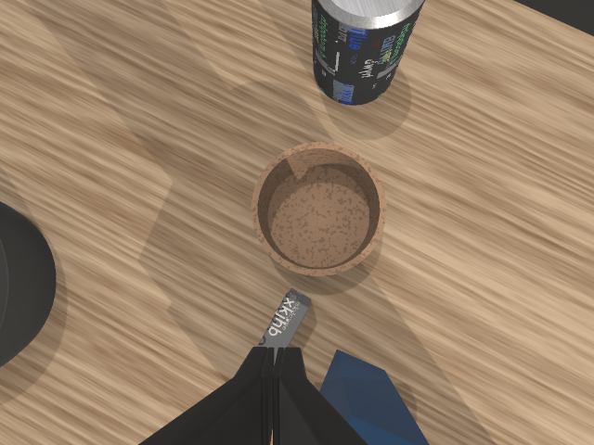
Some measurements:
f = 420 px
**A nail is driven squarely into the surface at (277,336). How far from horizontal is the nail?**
90°

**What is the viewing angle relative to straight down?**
6°

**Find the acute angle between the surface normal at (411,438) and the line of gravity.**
89°

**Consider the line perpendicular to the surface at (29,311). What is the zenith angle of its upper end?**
82°

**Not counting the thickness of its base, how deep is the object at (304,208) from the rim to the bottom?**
5.4 centimeters

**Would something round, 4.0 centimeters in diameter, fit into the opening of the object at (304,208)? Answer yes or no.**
Yes

